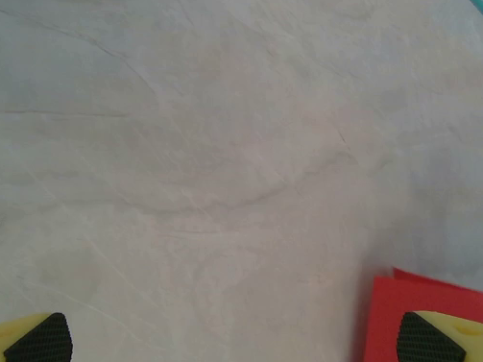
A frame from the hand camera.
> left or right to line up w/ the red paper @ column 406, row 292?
right
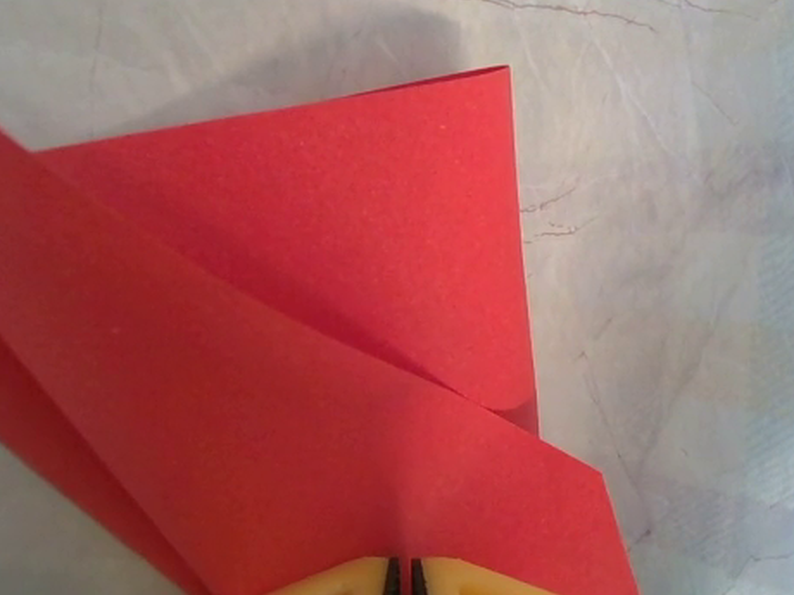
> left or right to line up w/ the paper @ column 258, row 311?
left
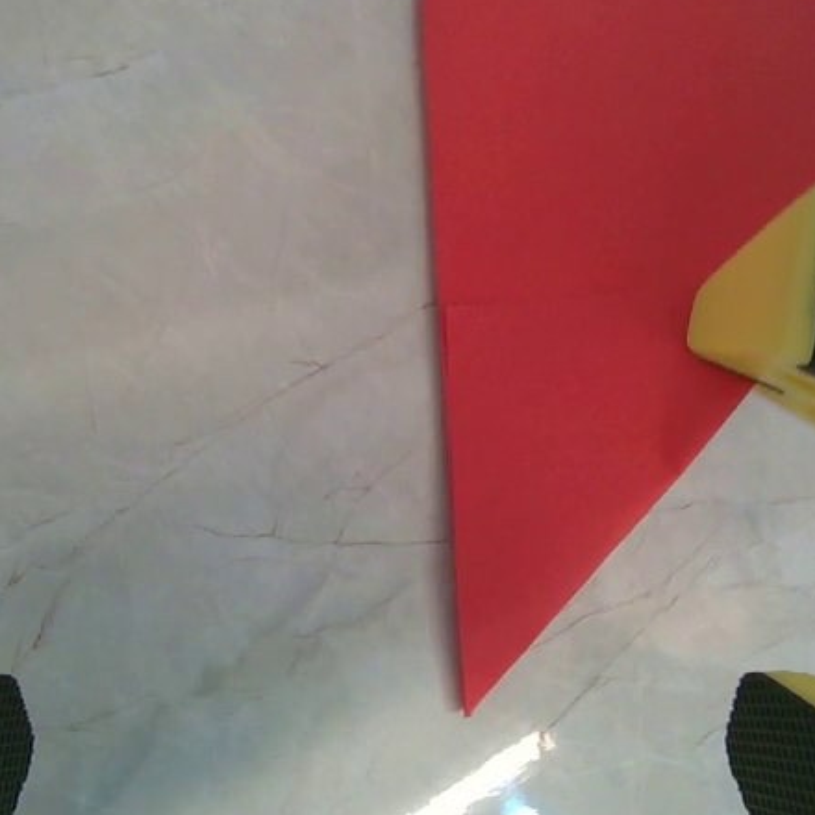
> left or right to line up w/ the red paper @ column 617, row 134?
right
